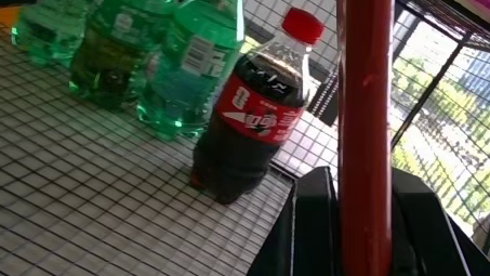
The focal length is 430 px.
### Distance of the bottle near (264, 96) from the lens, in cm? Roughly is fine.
The bottle near (264, 96) sits about 30 centimeters away.

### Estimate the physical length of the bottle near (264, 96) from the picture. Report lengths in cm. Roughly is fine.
close to 15 centimeters

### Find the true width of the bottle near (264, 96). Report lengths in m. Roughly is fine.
Around 0.06 meters across.

